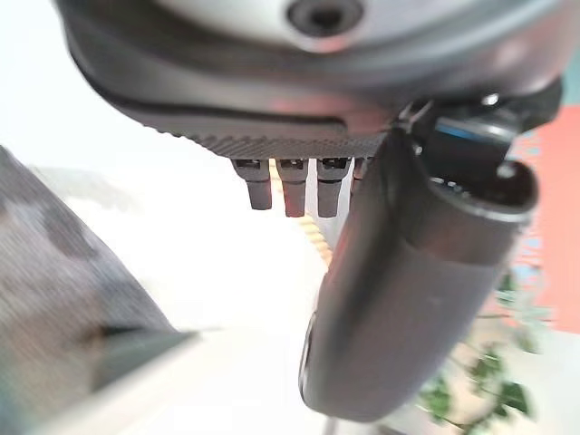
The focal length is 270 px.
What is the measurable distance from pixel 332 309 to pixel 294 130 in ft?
0.150

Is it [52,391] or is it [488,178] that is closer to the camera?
[488,178]

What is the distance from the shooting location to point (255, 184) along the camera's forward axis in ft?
0.530

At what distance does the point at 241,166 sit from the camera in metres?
0.133

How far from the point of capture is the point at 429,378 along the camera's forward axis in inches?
2.86

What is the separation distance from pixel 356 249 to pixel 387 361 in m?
0.031

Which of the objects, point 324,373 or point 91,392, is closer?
point 324,373

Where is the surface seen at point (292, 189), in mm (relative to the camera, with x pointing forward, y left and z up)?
(180, 9, 25)

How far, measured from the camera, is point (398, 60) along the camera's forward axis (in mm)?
45

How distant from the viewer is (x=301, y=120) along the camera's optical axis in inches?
2.20

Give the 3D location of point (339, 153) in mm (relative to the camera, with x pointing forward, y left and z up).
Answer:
(84, -10, 23)

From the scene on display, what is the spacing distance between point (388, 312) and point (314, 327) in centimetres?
3.1

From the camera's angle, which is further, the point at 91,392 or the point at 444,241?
the point at 91,392

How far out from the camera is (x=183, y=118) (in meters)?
0.060

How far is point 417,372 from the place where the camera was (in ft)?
0.230

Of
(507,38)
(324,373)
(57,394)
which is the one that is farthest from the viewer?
(57,394)

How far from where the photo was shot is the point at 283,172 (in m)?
0.161

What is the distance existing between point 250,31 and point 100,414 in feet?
0.834

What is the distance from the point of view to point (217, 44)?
0.044m

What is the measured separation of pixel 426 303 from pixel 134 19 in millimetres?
71

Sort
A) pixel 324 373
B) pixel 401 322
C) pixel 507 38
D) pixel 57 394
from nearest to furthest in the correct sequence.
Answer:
pixel 507 38, pixel 401 322, pixel 324 373, pixel 57 394

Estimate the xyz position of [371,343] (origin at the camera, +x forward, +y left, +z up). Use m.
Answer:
(0.068, -0.016, -0.028)
